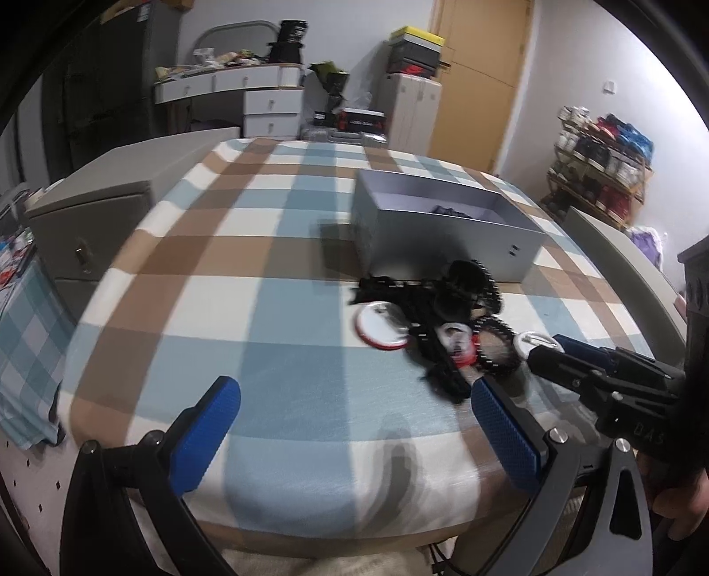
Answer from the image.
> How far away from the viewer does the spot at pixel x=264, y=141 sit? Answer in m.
about 0.517 metres
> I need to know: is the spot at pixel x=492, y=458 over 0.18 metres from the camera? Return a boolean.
false
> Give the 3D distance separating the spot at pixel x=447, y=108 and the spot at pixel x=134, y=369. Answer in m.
about 2.454 metres
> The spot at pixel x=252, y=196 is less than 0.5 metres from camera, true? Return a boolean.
true
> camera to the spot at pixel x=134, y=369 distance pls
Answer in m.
about 0.131 metres
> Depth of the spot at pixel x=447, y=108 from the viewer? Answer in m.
about 1.724 metres
